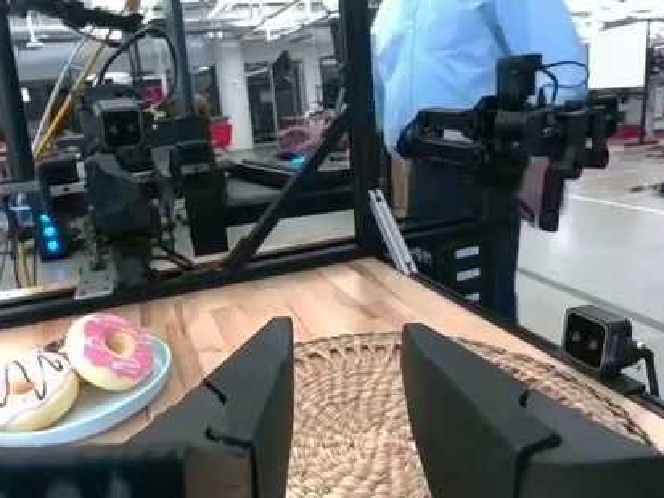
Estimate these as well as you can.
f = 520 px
The pale drizzled donut at (29, 391) is it farther from camera than the spot at (295, 95)? (Y/N)
N
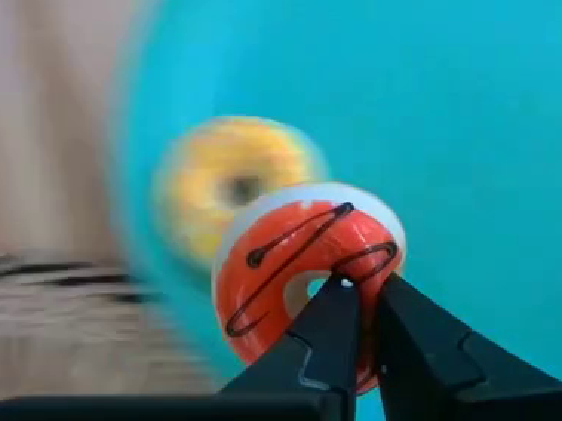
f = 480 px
The spot at (398, 162) is it farther from camera than the red donut at (300, 258)? (Y/N)
Y
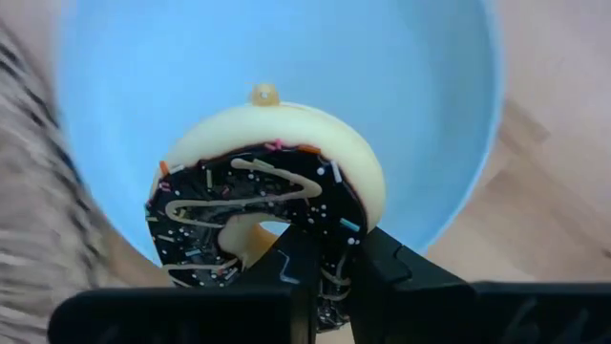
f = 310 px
The spot at (39, 84) is it farther from camera than the chocolate donut at (268, 204)? (Y/N)
Y
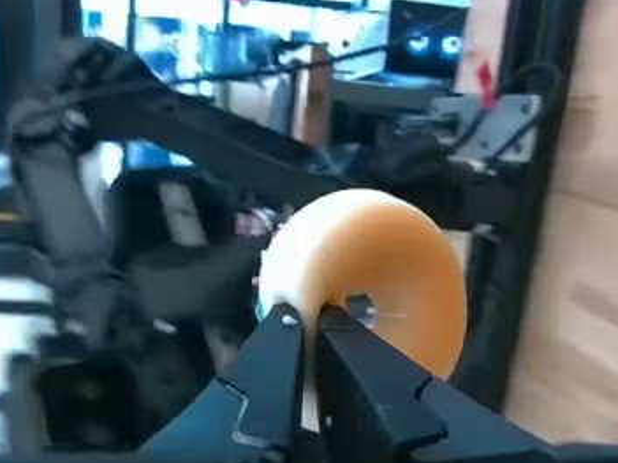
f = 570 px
The spot at (499, 296) is it farther from camera than the tan underside at (381, 284)? (Y/N)
Y
